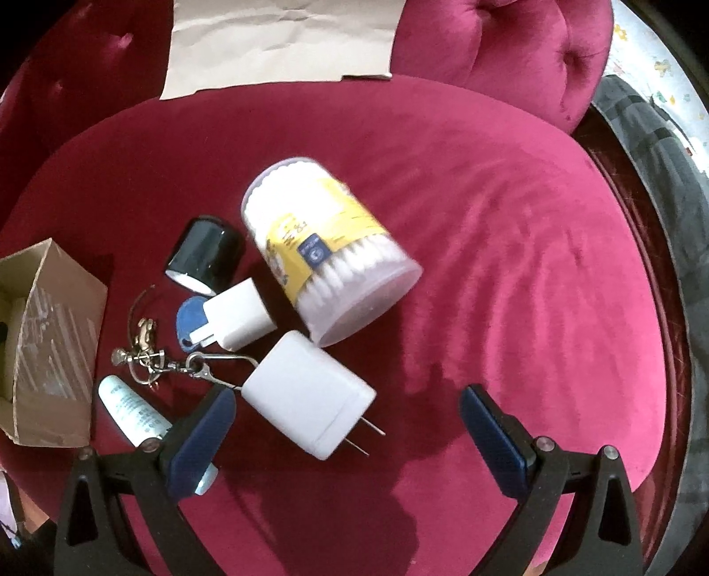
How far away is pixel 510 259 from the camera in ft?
0.59

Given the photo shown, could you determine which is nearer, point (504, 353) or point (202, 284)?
point (202, 284)

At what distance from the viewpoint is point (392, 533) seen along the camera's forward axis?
0.12m

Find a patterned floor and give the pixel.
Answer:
(655, 146)

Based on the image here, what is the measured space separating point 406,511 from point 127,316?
0.22 metres

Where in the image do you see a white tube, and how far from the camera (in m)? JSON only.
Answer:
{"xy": [131, 409], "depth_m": 0.106}

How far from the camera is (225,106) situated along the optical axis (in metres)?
0.22

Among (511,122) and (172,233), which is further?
(511,122)

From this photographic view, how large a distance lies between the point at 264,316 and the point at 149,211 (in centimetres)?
15.2

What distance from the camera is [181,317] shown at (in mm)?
143

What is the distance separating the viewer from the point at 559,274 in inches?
7.29

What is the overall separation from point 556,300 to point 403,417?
15.9cm

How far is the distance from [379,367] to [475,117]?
0.31 metres

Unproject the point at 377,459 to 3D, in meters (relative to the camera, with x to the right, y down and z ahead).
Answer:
(0.015, 0.083, 0.131)

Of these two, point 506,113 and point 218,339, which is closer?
point 218,339

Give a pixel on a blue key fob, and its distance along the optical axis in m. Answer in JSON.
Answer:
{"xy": [188, 321], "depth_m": 0.143}

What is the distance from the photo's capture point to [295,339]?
0.12 meters

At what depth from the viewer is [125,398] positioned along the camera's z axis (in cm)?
10.9

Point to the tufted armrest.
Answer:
(500, 48)

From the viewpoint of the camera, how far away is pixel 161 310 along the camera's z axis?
14.5 cm

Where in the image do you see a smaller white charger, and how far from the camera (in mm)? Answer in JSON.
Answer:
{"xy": [239, 321], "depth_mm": 125}

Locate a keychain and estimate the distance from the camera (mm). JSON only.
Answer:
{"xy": [146, 349], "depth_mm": 131}

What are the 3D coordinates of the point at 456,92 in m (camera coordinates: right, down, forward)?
(0.148, -0.298, 0.269)
